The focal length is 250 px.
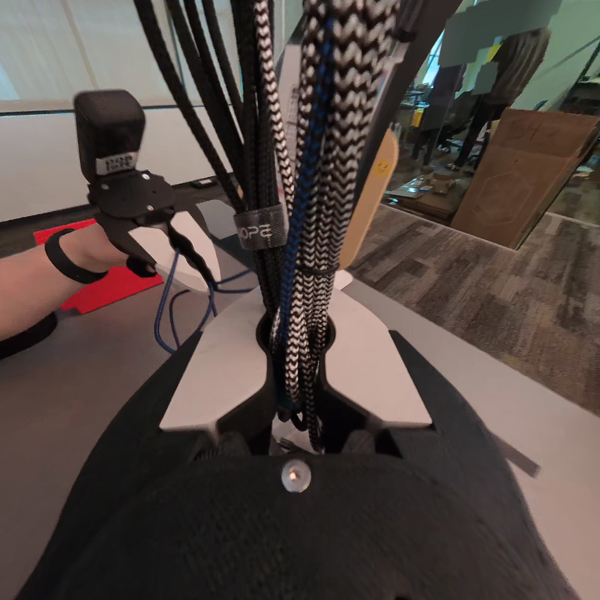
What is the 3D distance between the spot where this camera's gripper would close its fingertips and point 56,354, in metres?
0.545

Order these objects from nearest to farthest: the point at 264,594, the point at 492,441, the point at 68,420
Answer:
the point at 264,594 → the point at 492,441 → the point at 68,420

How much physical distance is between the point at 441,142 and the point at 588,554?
5991 millimetres

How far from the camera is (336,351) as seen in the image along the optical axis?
8.5 centimetres

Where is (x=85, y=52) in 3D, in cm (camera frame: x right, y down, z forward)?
(-172.9, -198.8, 202.6)

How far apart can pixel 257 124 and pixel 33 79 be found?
10.406ft

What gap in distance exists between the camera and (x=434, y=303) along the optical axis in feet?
5.491

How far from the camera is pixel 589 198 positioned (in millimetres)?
3313

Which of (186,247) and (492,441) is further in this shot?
(186,247)

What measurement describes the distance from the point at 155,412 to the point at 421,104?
19.880 ft

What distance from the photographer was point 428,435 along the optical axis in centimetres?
6.1

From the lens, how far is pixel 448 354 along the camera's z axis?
0.495 metres

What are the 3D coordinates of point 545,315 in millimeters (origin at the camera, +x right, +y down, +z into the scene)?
(1596, 98, 1634)

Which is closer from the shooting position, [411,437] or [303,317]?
[411,437]

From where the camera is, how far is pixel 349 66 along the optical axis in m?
0.042

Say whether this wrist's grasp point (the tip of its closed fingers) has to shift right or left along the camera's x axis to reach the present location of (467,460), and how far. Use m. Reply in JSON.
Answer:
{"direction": "right", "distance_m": 0.038}

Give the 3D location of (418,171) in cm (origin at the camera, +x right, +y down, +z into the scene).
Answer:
(187.7, -203.0, 397.4)

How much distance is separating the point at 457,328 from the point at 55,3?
3.589m

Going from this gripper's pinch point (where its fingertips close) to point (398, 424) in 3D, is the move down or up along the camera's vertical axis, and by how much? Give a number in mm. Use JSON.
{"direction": "down", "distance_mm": 39}

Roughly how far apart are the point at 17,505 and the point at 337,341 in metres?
0.472

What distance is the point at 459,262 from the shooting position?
80.65 inches

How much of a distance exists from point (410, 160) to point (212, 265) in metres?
5.170

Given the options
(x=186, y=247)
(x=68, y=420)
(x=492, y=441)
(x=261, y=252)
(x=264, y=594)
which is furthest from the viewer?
(x=68, y=420)

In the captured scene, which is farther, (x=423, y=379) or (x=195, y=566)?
(x=423, y=379)

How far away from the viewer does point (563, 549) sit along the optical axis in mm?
298

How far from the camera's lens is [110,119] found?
0.614 ft

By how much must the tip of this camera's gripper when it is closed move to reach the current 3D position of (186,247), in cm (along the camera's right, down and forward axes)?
(-12.1, -4.9, 12.6)
